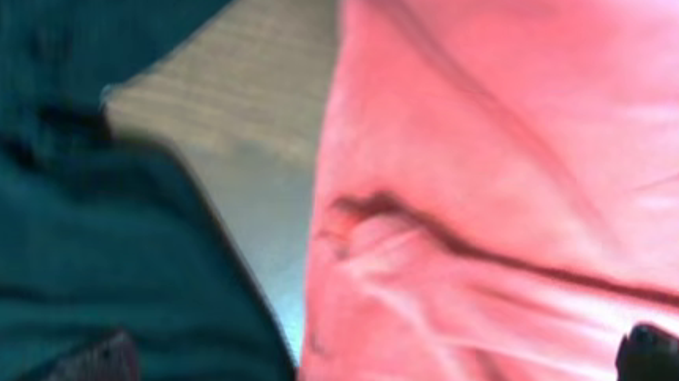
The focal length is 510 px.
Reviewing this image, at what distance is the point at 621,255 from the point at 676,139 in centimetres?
7.3

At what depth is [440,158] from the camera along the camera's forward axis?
0.287 metres

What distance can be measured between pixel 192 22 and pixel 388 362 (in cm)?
22.4

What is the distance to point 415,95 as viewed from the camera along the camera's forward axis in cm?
28.8

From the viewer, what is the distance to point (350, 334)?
29.2 cm

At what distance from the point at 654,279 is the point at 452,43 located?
17.5 cm

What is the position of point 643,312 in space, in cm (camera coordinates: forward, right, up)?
(27.4, 17.0, -6.8)

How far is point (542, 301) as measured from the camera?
0.921 ft

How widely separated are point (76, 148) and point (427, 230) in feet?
0.655

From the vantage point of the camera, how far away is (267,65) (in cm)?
29.8

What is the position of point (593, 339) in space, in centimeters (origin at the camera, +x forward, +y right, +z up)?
(27.8, 14.2, -8.3)

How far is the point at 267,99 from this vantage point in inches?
11.74

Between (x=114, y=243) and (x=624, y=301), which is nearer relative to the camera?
(x=624, y=301)

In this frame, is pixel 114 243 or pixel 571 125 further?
pixel 114 243

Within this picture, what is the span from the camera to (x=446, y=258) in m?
0.287

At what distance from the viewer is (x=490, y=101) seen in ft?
0.930

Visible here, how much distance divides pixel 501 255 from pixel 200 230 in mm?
170

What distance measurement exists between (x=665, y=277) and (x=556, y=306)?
0.206 feet

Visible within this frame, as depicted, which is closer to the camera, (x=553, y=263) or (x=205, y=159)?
(x=553, y=263)

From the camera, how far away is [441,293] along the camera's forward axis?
28.7 cm

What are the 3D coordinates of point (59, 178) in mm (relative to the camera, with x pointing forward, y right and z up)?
(290, -152, 7)
